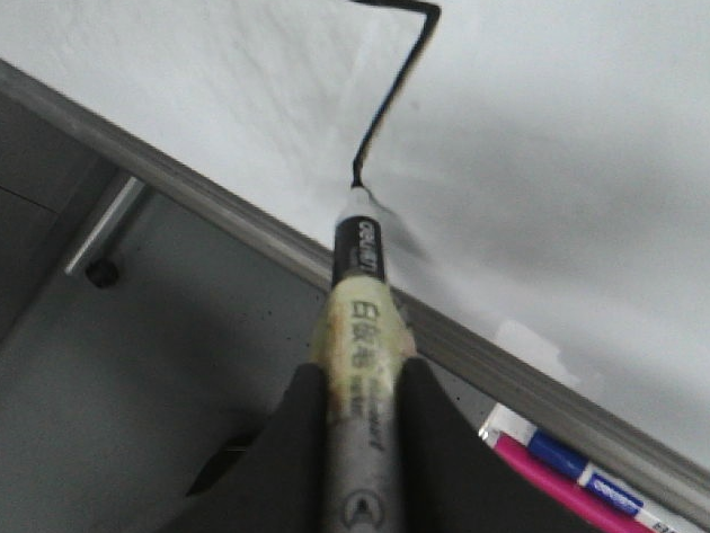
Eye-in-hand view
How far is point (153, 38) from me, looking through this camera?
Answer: 20.4 cm
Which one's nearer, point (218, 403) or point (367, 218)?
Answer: point (367, 218)
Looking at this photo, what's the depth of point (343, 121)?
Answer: 17.2 cm
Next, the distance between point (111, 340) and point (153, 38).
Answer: 115.8 cm
